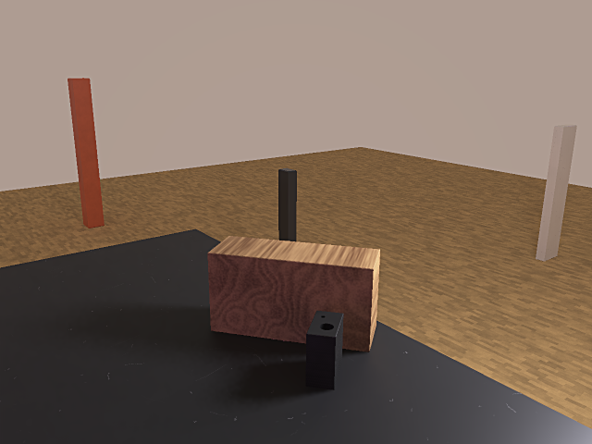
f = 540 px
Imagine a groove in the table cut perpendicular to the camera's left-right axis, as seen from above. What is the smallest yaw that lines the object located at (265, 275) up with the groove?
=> about 75 deg
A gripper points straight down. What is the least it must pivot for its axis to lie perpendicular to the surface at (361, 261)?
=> about 0 deg
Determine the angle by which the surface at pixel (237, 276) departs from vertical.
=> about 0 deg
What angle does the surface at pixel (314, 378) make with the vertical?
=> about 0 deg
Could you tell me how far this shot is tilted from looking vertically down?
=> about 73 deg
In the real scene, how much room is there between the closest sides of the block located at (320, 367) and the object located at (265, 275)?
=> about 1.3 in
